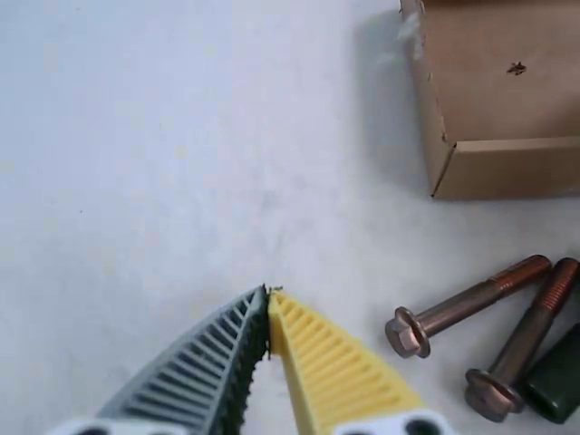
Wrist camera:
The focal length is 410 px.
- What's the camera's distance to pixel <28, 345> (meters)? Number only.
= 0.185
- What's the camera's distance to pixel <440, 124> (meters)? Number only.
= 0.174
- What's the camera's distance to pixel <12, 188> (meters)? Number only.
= 0.232
